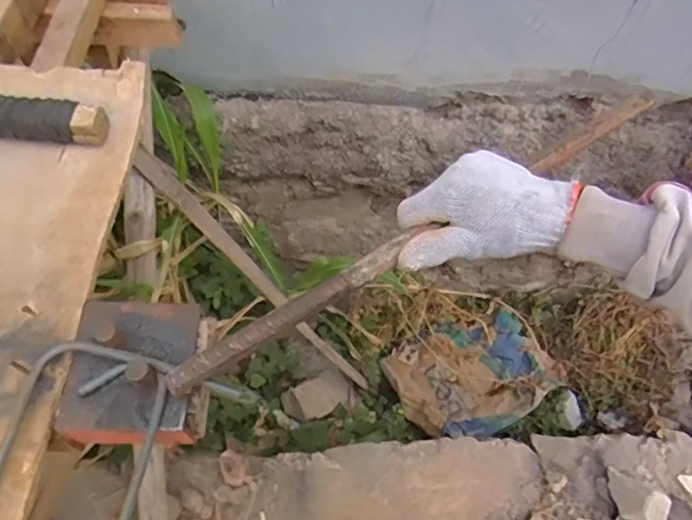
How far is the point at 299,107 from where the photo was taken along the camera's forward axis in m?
1.378

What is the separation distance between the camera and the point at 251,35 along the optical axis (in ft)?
4.018

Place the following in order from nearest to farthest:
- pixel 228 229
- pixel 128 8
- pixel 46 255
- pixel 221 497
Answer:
pixel 46 255 < pixel 128 8 < pixel 221 497 < pixel 228 229

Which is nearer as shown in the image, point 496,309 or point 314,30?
point 314,30

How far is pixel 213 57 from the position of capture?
1265 millimetres

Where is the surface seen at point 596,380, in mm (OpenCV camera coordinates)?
(846, 407, 1892)

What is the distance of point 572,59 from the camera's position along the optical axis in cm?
132.6

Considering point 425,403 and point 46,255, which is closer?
point 46,255

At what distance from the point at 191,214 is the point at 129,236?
13.7 cm

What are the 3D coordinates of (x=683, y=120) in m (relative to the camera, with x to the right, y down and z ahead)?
(0.914, -0.378, 1.513)

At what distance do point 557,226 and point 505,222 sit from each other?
3.9 centimetres

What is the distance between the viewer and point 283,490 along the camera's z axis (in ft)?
4.291

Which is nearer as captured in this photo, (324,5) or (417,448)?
(324,5)

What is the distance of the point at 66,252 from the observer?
1.509ft

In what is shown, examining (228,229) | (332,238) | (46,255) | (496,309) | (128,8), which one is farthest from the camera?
(496,309)

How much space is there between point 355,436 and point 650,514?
838mm

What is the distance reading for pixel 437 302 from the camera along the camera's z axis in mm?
1679

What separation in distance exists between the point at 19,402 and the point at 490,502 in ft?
3.964

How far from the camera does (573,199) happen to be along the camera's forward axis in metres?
0.440

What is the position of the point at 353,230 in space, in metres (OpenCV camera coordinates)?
(0.022, -0.088, 1.696)

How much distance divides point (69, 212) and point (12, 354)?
127 millimetres

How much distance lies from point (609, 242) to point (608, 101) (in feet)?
3.900

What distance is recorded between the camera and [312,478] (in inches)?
52.33
